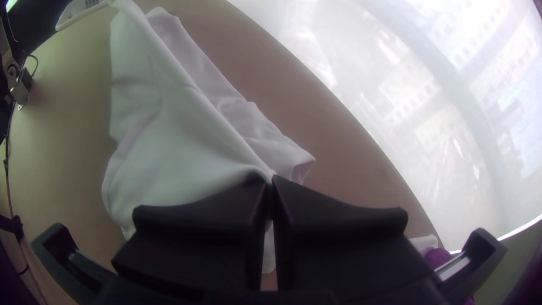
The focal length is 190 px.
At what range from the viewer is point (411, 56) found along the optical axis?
1.267ft

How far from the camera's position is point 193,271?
0.029 metres

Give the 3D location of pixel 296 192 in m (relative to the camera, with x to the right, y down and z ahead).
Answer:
(0.009, 0.022, 0.065)

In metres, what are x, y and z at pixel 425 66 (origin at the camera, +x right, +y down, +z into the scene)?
(0.399, -0.164, 0.366)

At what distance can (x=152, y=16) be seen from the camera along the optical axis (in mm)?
351

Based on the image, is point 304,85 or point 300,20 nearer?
point 304,85

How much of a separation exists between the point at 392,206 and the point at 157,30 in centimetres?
60.7

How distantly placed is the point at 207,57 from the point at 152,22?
198 mm

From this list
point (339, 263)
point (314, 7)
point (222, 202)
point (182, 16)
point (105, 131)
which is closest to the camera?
point (339, 263)

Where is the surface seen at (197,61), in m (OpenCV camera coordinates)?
(-0.139, -0.128, 0.328)

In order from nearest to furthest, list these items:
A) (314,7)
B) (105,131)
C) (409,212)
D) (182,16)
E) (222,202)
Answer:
(222,202) < (105,131) < (409,212) < (182,16) < (314,7)

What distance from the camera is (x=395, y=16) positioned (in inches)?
14.32

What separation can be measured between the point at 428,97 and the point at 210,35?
0.573 meters

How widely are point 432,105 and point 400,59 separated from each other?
15.7cm

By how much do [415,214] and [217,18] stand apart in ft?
2.125

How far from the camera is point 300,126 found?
0.320 metres

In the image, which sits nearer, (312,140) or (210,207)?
(210,207)

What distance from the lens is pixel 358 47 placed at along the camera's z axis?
49.7cm

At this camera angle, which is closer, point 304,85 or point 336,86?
point 304,85

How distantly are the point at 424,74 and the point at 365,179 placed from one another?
34.2 cm

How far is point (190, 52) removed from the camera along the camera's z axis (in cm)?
33.2

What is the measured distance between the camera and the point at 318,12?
0.528 metres

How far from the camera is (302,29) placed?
60.4 cm
